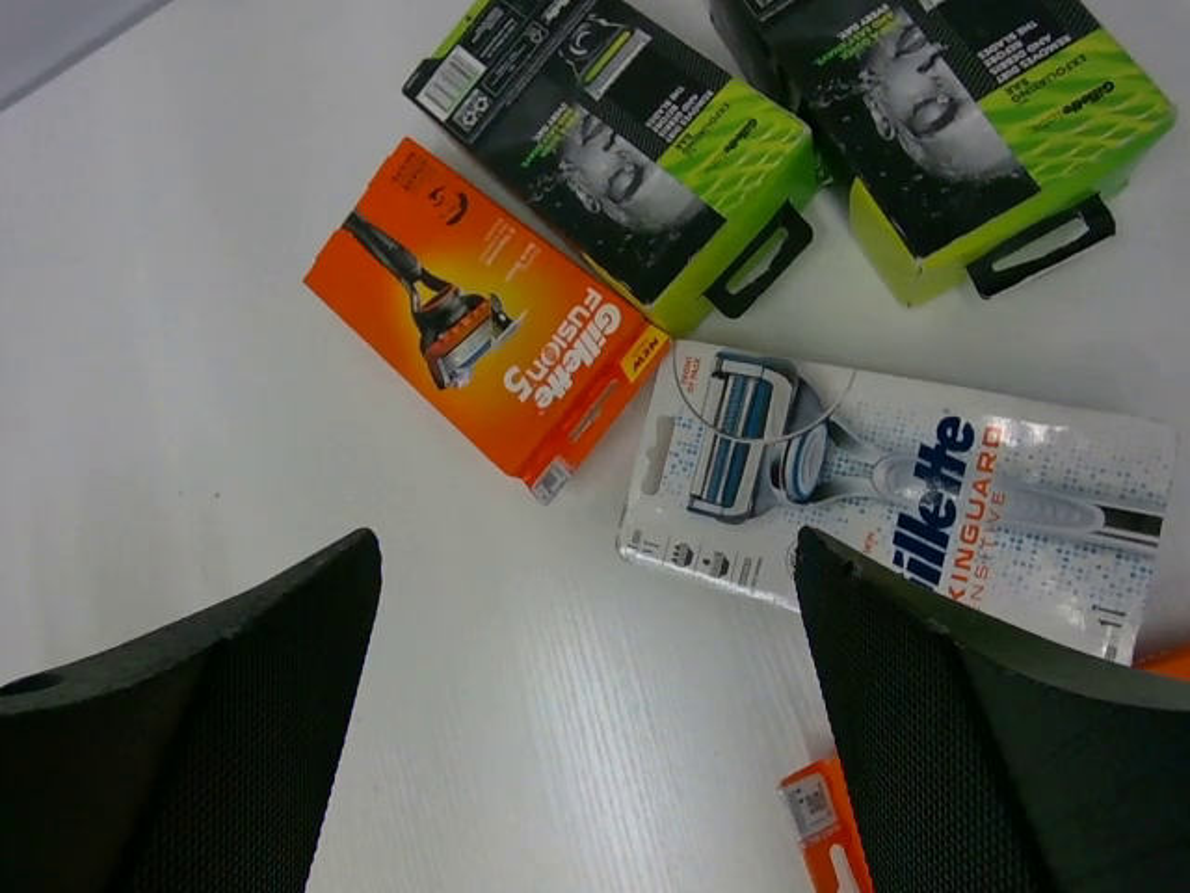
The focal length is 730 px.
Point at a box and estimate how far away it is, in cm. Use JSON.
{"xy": [527, 352], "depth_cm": 35.5}
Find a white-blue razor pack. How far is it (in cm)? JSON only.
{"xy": [1018, 506], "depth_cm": 27.8}
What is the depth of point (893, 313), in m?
0.322
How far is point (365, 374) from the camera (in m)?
0.412
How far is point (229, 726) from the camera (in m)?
0.088
